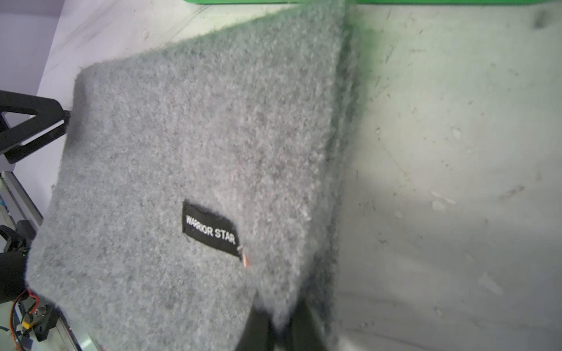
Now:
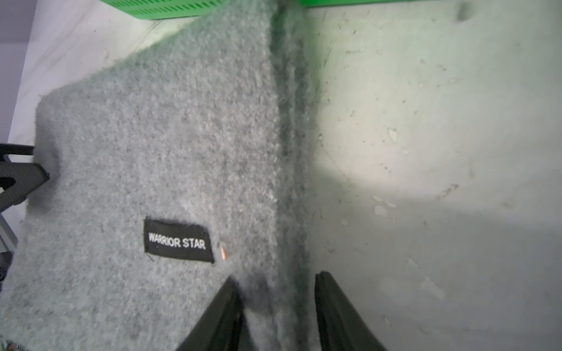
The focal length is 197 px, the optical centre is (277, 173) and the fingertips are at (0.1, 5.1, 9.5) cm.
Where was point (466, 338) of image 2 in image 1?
[523, 334]
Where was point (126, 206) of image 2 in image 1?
[167, 186]
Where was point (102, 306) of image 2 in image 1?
[137, 275]
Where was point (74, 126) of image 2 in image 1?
[120, 102]
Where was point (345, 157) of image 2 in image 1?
[403, 152]
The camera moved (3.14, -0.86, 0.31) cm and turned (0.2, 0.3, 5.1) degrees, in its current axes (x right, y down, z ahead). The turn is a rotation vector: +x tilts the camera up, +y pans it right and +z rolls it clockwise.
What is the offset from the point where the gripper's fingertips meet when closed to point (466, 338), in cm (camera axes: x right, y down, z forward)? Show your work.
Match in image 1: (523, 334)
Lens distortion: small
With the camera's turn undone = (523, 334) rotated by (-0.2, -0.3, -5.1) degrees = (534, 312)
Parallax in x = 534 − 466 = 68 px
Pixels from centre = 534 − 277 = 257 px
Depth = (focal length × move right − pixels from centre × move ahead) ÷ parallax = (197 × 3.14 − 257 × 0.31) ÷ 68 = (618.58 − 79.67) ÷ 68 = 538.91 ÷ 68 = 7.9 cm
Right of the camera ≈ 7.6 cm
Down from the camera ≈ 6.2 cm
Offset = (right, down, depth) − fingertips = (7.6, 6.2, 7.9) − (0.1, 5.1, 9.5) = (7.5, 1.1, -1.6) cm
Between the fingers? no
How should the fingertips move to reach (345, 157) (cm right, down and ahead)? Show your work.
Match in image 1: (403, 152)
Lens distortion: small
With the camera's turn undone = (403, 152) rotated by (-0.2, -0.3, -5.1) degrees = (399, 142)
Parallax in x = 399 − 345 = 54 px
Pixels from centre = 399 − 277 = 122 px
Depth = (focal length × move right − pixels from centre × move ahead) ÷ parallax = (197 × 3.14 − 122 × 0.31) ÷ 54 = (618.58 − 37.82) ÷ 54 = 580.76 ÷ 54 = 10.8 cm
Right of the camera = (x − centre x) × depth ÷ focal length = (345 − 277) × 10.8 ÷ 197 = 3.7 cm
Down from the camera = (y − centre y) × depth ÷ focal length = (157 − 173) × 10.8 ÷ 197 = -0.9 cm
Offset = (right, down, depth) − fingertips = (3.7, -0.9, 10.8) − (0.1, 5.1, 9.5) = (3.6, -6.0, 1.3) cm
Between the fingers? no
